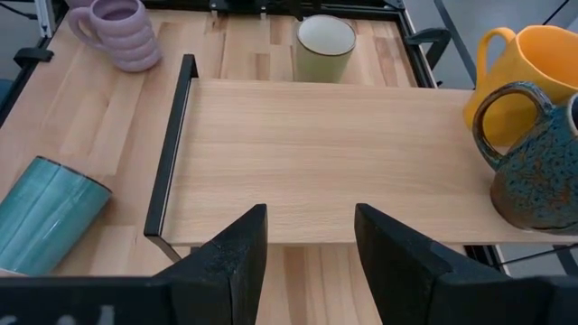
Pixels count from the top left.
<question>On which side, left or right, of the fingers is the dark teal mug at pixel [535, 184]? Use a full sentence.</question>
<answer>Horizontally, the dark teal mug at pixel [535, 184] is offset from the gripper to the right.</answer>
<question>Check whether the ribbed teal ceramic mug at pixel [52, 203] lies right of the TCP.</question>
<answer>no</answer>
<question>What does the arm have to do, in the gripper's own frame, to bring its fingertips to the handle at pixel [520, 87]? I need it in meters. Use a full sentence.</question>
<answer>Go 0.181 meters to the right, 0.031 meters up and 0.151 meters forward.</answer>
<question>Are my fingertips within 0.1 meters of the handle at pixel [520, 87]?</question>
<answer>no</answer>
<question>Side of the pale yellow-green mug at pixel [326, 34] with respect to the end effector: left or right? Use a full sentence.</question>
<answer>The pale yellow-green mug at pixel [326, 34] is positioned to the gripper's right.</answer>
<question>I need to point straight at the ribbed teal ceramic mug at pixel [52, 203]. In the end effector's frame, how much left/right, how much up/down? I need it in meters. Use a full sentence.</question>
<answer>It's 0.271 meters to the left and 0.099 meters down in the gripper's frame.</answer>
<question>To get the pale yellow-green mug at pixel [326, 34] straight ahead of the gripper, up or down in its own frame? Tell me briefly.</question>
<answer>Go up.</answer>
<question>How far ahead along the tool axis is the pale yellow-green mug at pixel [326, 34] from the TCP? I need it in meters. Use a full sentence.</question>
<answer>The gripper's remaining advance to be level with the pale yellow-green mug at pixel [326, 34] is 0.375 meters.</answer>
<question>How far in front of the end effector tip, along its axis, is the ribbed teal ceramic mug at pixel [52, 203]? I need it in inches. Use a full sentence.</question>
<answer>The along-axis distance from the fingertips to the ribbed teal ceramic mug at pixel [52, 203] works out to 7.5 inches.</answer>
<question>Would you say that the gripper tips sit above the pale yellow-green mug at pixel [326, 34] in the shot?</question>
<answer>No.</answer>
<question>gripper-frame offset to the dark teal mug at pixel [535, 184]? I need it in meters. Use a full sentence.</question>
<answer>Move the gripper 0.191 meters to the right, 0.043 meters down and 0.120 meters forward.</answer>
